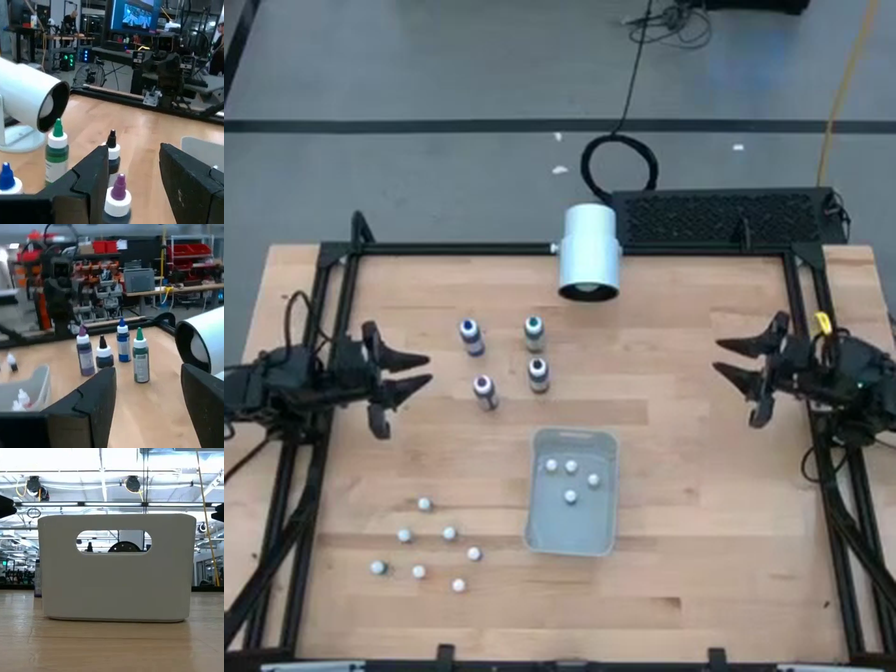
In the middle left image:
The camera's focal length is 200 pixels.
The distance separating the bottles at [140, 357] from the fingertips is 30.8 centimeters.
